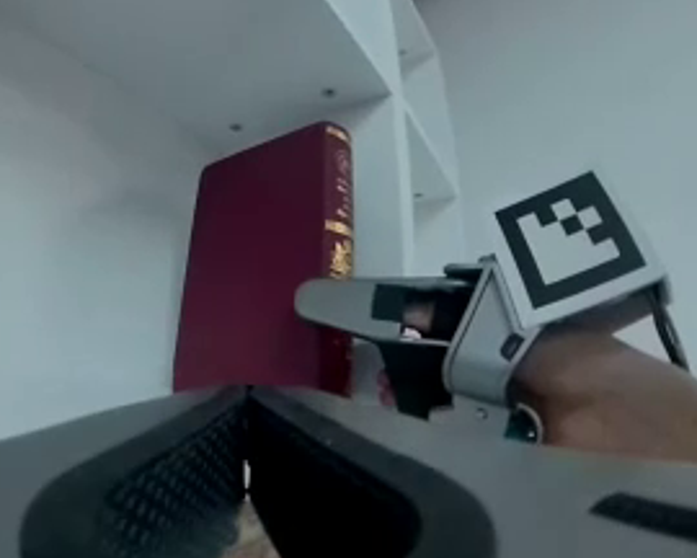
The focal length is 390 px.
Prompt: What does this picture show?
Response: A dark red hardback with gold lettering on its spine stands by white shelving, with a hand-held gripper bearing a black and white marker reaching in from the right.

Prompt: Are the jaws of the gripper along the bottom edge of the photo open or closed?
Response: Closed, or nearly so

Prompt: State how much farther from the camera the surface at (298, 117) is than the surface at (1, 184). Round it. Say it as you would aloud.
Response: Eighteen centimetres.

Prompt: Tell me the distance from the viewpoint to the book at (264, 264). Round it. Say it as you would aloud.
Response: Twenty-nine centimetres.

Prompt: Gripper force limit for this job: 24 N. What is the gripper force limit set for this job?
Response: The gripper force limit is 24 N.

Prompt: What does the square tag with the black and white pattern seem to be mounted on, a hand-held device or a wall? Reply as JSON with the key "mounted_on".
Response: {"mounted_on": "hand-held device"}

